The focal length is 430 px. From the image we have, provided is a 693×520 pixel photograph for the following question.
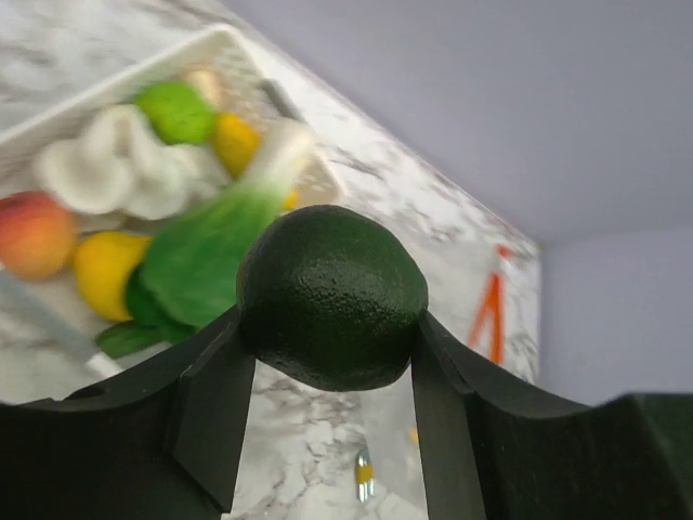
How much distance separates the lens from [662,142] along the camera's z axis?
0.60 meters

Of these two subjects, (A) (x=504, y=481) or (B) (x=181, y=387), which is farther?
(B) (x=181, y=387)

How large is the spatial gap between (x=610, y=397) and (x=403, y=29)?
76.8 cm

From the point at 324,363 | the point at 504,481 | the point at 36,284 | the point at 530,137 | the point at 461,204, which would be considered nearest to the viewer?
the point at 504,481

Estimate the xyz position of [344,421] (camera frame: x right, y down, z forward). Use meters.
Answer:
(-0.006, 0.199, 0.537)

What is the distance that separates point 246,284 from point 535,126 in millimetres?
613

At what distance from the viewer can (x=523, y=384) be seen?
0.08 meters

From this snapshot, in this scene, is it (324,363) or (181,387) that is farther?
(324,363)

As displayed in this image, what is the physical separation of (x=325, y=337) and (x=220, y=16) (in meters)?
0.51

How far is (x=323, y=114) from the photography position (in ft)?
1.91

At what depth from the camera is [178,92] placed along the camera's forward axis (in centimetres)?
37.8

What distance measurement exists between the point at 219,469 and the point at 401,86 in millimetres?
572

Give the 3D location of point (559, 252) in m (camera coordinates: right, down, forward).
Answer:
(0.492, -0.029, 0.988)

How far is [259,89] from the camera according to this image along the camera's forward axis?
0.43m

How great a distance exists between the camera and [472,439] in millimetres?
67

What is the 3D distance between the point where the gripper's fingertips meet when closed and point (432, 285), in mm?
564

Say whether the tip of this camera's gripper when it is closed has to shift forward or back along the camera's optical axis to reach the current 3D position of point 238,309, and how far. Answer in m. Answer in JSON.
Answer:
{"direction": "back", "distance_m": 0.023}

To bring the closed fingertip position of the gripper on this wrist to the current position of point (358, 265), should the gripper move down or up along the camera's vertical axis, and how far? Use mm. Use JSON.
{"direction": "up", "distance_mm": 19}

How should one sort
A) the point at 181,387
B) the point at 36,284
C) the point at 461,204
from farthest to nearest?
the point at 461,204, the point at 36,284, the point at 181,387

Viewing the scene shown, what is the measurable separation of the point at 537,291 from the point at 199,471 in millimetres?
976

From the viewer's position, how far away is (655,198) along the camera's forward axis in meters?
0.74

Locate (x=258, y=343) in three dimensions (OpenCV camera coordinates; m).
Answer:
(-0.026, 0.023, 0.123)

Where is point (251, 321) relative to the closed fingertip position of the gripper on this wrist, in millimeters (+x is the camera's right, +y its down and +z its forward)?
(-21, -3, -29)

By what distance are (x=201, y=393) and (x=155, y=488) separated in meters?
0.02

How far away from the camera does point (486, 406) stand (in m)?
0.06

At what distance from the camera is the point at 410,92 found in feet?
1.94

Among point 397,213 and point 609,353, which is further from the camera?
point 609,353
